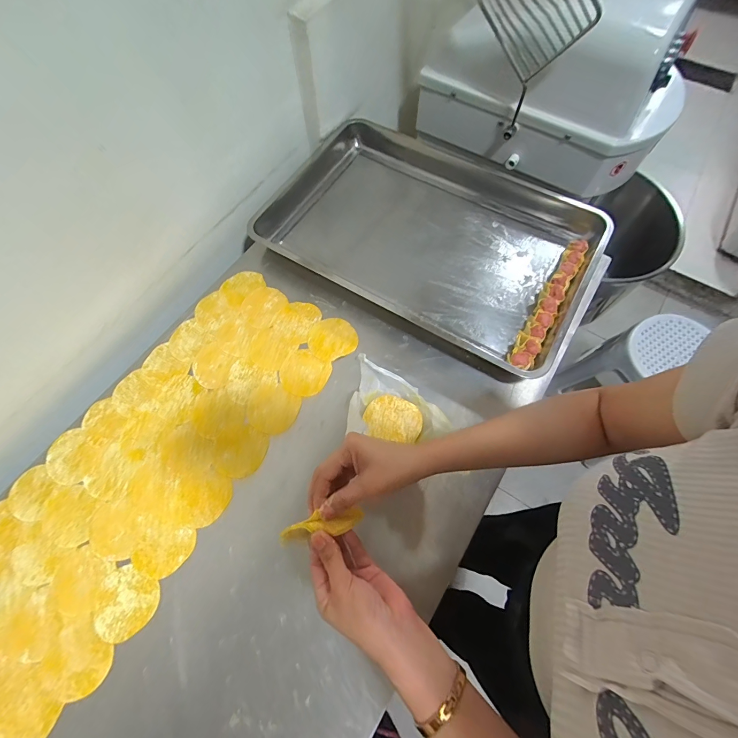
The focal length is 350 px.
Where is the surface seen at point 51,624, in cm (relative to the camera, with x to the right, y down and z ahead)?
(-41.2, 33.1, 45.9)

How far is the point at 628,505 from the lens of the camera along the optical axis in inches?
8.50

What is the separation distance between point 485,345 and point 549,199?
0.331 metres

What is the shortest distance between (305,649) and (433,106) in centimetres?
106.3

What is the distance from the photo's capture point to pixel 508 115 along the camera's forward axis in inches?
29.78

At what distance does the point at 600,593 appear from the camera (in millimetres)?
206

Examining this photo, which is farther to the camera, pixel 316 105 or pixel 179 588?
pixel 316 105

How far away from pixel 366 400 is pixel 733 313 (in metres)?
1.731

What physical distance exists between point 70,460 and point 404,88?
109.9cm

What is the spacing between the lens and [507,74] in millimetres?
708

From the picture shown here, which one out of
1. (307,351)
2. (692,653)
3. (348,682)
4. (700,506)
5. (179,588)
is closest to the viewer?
(692,653)

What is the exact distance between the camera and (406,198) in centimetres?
76.1

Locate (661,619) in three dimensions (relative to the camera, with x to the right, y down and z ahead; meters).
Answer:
(0.146, 0.125, 0.176)

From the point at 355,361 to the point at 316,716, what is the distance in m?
0.466

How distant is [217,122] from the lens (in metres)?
0.588

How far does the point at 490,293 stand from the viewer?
25.75 inches

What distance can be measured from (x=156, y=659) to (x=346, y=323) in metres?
0.534

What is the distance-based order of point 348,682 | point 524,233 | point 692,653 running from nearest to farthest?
point 692,653
point 348,682
point 524,233

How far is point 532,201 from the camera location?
2.293 feet

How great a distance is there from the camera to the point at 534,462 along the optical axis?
384mm

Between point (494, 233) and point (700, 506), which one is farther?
point (494, 233)

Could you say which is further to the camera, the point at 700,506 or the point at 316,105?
the point at 316,105

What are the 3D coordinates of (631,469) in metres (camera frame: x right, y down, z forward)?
(0.172, 0.066, 0.232)
